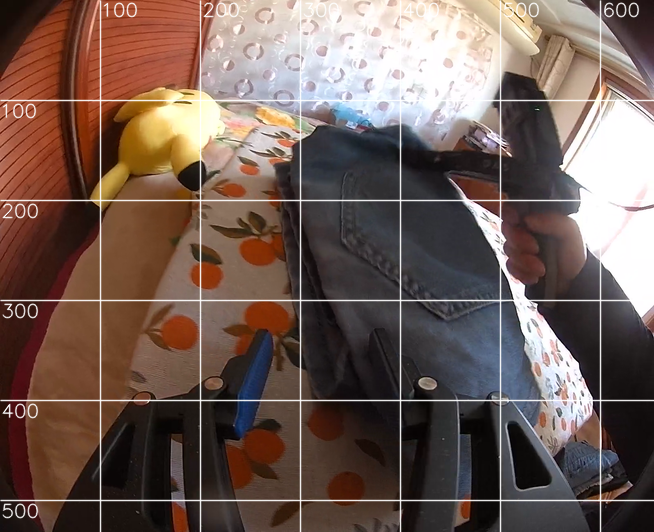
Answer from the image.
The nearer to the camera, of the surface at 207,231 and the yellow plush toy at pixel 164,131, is the surface at 207,231.
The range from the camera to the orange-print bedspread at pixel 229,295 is 140 millimetres.
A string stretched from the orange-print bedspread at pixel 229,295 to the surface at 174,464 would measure 99 millimetres.
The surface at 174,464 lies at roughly 74 millimetres from the camera.
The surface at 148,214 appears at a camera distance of 388 millimetres.
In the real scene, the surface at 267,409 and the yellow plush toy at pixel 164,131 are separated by 533 millimetres, point to point.
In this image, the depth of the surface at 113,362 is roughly 243 millimetres.
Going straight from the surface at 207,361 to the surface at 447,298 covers 140 millimetres.
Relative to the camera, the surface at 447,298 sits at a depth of 139 millimetres.
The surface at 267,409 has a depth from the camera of 108 millimetres.
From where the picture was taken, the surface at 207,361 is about 113 millimetres away.
